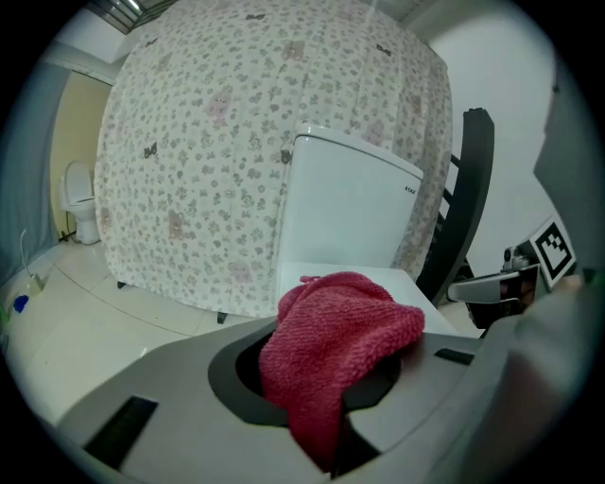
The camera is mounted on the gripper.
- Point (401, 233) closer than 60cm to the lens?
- Yes.
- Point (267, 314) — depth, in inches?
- 26in.
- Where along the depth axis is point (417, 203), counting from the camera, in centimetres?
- 62cm.
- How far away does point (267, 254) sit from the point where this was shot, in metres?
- 0.56m.
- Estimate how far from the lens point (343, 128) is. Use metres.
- 0.44m.
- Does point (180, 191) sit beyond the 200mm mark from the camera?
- Yes.
